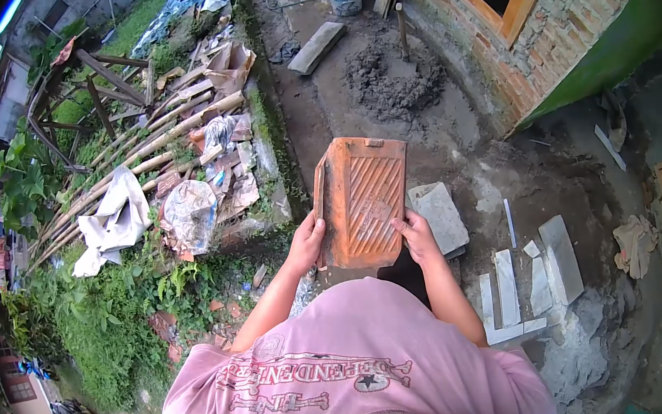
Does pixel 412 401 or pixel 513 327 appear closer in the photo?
pixel 412 401

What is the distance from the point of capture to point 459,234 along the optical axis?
3.949 ft

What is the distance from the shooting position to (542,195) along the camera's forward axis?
132.2 centimetres

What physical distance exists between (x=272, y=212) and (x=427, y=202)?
0.829m

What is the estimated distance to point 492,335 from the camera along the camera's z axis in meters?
1.214

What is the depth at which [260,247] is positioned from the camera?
61.22 inches

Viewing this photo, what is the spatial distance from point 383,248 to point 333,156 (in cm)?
23.4

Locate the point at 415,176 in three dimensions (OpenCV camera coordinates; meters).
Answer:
(0.529, -0.196, 1.535)

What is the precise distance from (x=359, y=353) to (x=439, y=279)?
0.325 metres

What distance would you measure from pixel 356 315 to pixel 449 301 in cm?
26.0

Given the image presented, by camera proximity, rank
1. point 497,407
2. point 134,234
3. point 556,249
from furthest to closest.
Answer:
point 134,234, point 556,249, point 497,407

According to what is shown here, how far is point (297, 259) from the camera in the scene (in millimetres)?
524

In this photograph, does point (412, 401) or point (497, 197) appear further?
point (497, 197)

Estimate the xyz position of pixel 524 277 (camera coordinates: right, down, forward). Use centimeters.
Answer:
(122.0, 43.3, 123.5)

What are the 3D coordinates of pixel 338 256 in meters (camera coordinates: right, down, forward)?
(0.016, 0.112, 0.575)

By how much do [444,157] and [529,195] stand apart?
2.210 ft

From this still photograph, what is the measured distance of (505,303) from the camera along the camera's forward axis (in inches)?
48.89

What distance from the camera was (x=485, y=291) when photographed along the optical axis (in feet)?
4.337

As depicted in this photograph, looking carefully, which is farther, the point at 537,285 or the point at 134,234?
the point at 134,234

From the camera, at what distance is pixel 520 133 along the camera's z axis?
1297 mm

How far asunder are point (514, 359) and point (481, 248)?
132.8 cm

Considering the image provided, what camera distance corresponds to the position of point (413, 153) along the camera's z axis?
1551 millimetres

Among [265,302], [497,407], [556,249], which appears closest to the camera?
[497,407]
